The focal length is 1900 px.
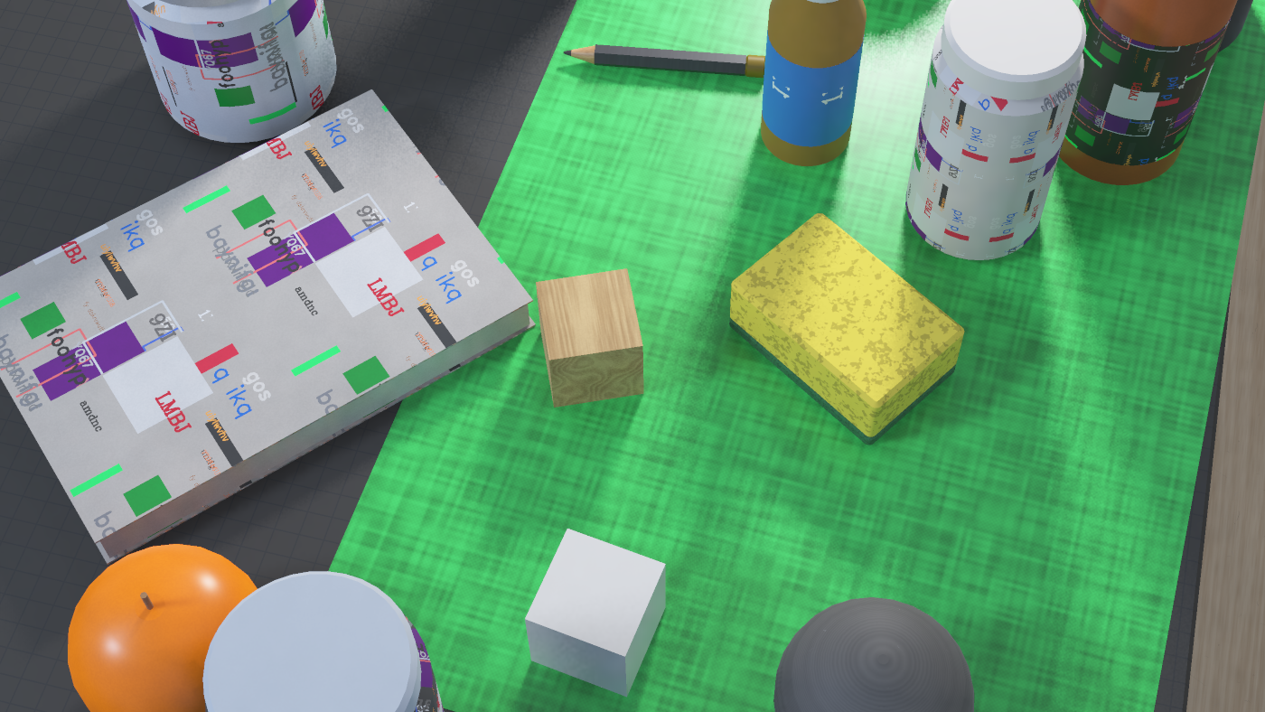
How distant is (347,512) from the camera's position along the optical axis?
791 mm

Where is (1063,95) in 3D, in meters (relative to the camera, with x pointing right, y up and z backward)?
(0.173, 0.105, -0.761)

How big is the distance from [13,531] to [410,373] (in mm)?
177

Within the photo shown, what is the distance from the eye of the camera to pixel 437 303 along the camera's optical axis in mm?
820

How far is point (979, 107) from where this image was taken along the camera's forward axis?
76.0 centimetres

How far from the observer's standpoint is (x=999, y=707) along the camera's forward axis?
74.2cm

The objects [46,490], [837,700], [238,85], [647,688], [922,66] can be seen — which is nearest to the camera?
[837,700]

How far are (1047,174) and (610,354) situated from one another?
203 mm

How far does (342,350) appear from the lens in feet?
2.651

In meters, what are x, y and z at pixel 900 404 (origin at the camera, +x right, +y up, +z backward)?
(0.112, -0.020, -0.794)

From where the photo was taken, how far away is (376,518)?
789 mm

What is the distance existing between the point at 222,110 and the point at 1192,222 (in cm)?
44.4

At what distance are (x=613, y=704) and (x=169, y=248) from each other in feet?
0.935

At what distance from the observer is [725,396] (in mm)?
818

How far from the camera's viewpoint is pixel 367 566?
2.552ft

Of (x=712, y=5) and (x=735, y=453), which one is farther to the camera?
(x=712, y=5)

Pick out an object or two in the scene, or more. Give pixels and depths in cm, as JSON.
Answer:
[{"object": "cube", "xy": [591, 337], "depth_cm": 78.8}, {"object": "jar", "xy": [993, 123], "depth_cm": 76.4}]

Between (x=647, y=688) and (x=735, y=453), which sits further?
(x=735, y=453)
